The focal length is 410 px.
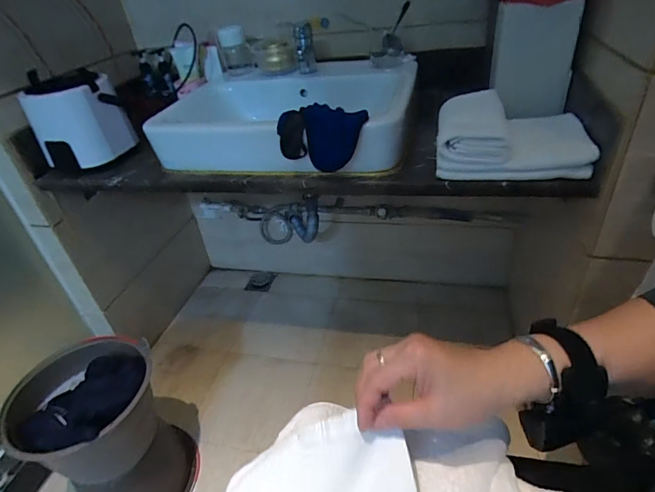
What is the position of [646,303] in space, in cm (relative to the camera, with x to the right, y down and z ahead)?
(27.2, 4.9, 34.6)

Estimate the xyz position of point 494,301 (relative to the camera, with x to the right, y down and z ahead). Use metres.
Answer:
(0.590, 0.195, 1.436)

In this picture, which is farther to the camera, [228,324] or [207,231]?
[207,231]

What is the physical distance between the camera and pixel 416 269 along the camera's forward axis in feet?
4.78

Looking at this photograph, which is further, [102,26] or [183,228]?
[183,228]

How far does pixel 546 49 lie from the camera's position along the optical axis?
743 millimetres

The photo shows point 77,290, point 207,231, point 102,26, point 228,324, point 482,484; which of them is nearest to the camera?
point 482,484

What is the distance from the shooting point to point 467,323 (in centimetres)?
146.6

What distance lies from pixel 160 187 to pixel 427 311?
99.1 cm

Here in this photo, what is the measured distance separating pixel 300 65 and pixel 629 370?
89.2 centimetres

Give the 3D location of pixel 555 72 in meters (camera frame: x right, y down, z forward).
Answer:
(0.435, -0.332, 0.775)

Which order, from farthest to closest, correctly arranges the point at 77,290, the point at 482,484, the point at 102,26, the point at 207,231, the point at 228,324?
the point at 207,231
the point at 228,324
the point at 77,290
the point at 102,26
the point at 482,484

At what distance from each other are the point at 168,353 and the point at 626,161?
1.31m

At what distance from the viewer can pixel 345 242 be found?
143.7 cm

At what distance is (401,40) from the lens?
1.02 m

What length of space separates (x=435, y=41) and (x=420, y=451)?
0.99m

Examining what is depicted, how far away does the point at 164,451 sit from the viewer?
986 mm

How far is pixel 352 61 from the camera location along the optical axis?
41.19 inches

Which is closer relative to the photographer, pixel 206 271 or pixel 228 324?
pixel 228 324

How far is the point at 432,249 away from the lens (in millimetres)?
1377

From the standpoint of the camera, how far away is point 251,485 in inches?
15.39

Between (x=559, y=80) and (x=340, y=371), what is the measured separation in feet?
2.97

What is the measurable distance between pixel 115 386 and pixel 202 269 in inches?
32.93
